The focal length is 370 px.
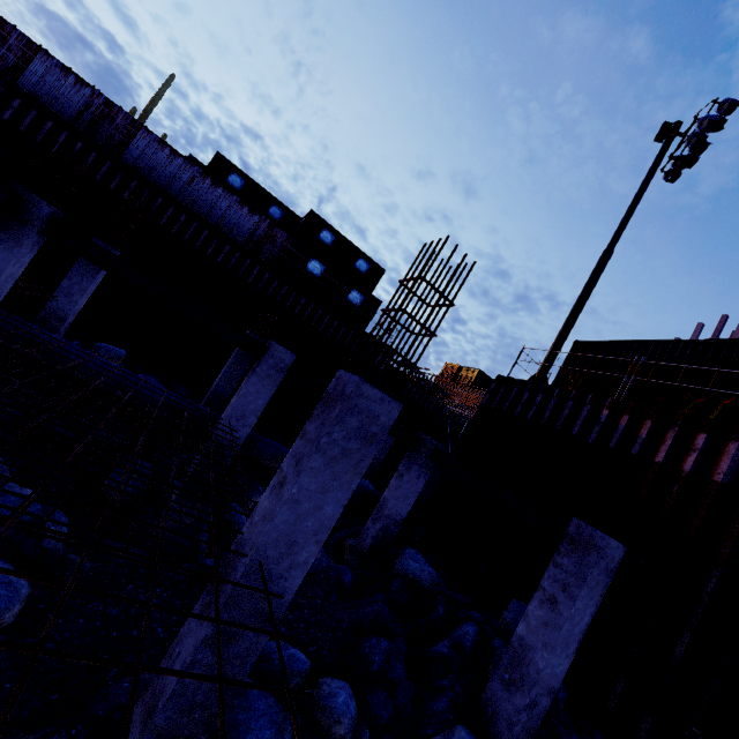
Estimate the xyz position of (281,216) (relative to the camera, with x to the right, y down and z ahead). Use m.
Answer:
(-5.74, -9.94, 24.02)

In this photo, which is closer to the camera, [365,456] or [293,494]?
[293,494]

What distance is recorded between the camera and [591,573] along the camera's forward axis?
5676 mm

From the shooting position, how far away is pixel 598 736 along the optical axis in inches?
242

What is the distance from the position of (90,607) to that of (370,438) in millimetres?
5113

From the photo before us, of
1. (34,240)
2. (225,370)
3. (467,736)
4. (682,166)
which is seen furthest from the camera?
(682,166)

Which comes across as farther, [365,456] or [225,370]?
[225,370]

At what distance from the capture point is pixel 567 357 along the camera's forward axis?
43.9 feet

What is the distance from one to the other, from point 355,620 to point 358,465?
5.36m

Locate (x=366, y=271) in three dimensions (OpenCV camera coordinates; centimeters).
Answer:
(-19, -642, 2430)

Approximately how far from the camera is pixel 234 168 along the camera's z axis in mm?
22594

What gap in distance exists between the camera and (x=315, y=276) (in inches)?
807

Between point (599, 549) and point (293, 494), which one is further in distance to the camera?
point (599, 549)

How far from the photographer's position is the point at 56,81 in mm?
15117

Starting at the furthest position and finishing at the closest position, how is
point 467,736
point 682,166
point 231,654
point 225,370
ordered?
point 682,166, point 225,370, point 467,736, point 231,654

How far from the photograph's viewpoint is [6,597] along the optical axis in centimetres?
418

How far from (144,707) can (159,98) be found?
34.0m

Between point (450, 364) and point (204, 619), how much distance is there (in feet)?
123

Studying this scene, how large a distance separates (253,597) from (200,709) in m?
1.12

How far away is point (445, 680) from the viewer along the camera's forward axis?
21.6 ft

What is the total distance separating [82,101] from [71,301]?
438 inches

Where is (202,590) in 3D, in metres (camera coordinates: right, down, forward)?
(-3.28, 4.35, 7.27)

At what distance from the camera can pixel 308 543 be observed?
3.68 m
